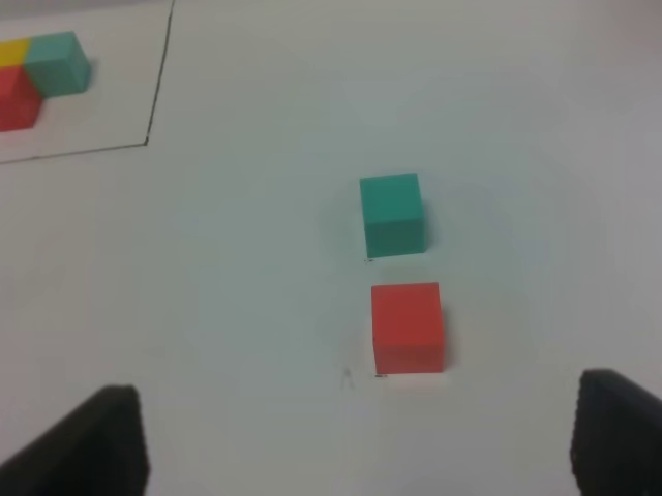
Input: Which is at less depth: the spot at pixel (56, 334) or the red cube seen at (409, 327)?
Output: red cube seen at (409, 327)
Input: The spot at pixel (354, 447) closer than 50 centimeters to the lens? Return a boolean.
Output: true
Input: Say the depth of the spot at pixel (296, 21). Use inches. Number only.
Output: 24.0
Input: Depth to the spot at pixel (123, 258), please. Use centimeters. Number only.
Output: 44.5
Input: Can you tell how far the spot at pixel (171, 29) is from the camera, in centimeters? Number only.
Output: 63.0
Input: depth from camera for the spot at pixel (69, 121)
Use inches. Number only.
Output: 21.7
